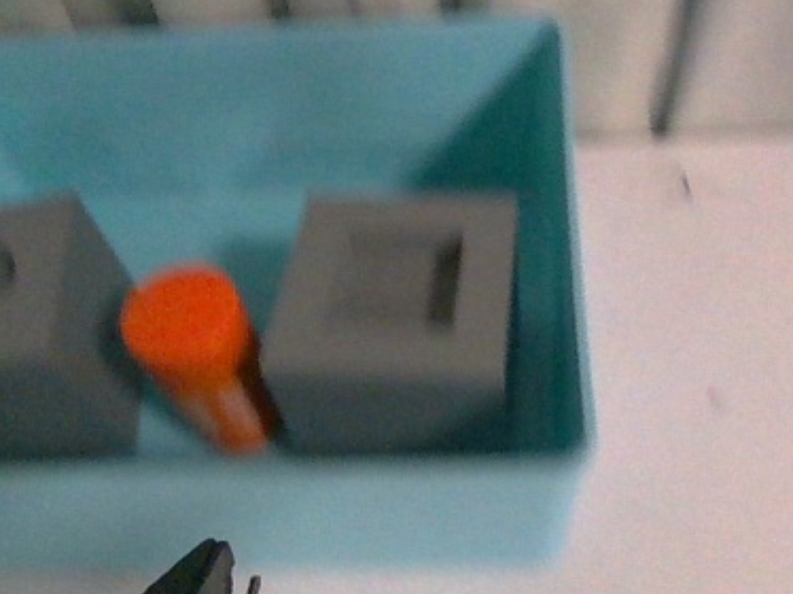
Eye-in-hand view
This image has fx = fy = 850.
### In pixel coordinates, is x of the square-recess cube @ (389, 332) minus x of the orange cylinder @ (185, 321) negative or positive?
positive

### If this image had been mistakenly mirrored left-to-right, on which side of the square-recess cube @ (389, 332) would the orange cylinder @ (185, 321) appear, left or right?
right

